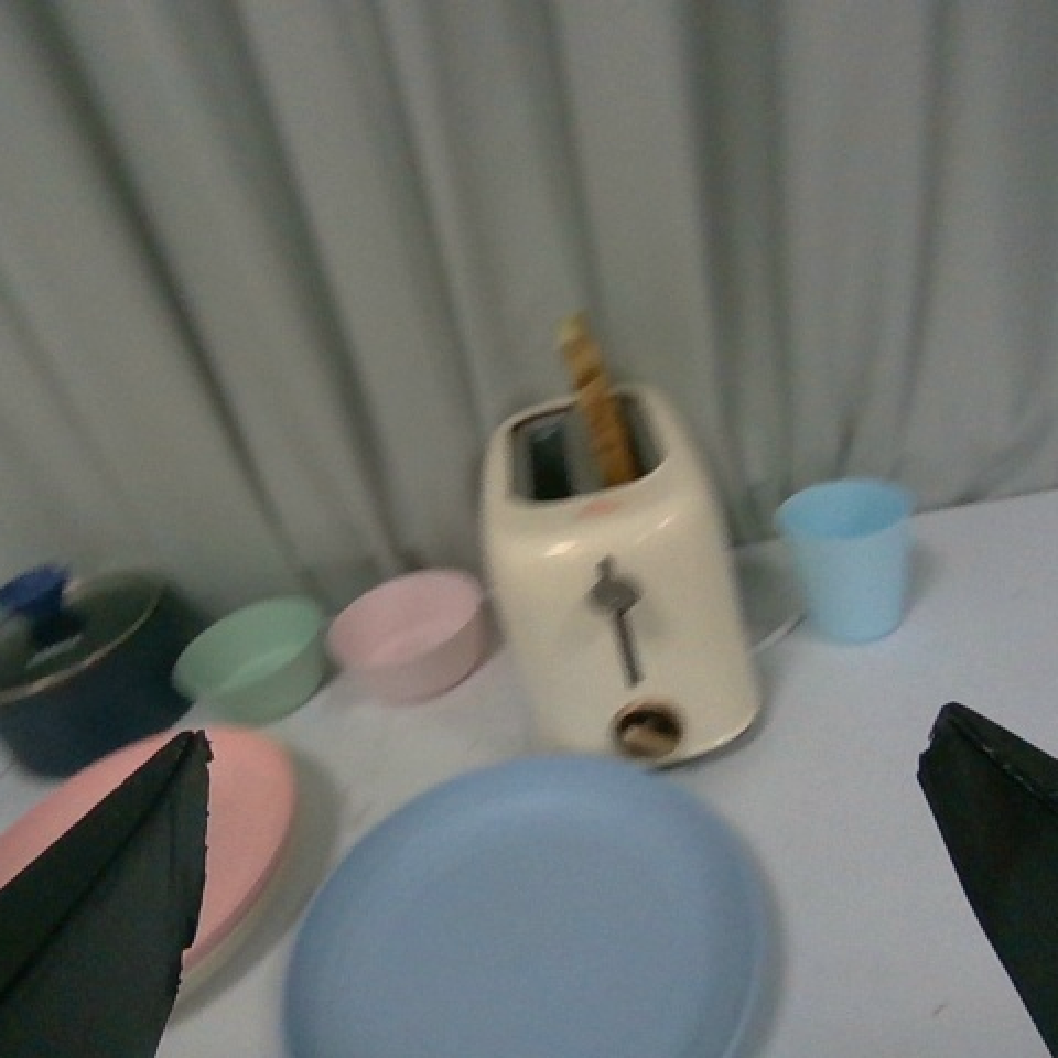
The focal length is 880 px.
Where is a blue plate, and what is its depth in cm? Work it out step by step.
Position in the image: (549, 904)
Edges: (309, 908), (763, 908)
Size in the image = 763 - 309 = 454 px
Real size: about 22.8 cm
Depth = focal length * real size / size in the image = 880 * 22.8 / 454 = 44.2 cm
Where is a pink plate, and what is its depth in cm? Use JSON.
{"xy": [250, 770], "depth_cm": 58.4}
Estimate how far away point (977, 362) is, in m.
0.573
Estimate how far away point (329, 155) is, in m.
0.539
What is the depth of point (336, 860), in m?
0.517
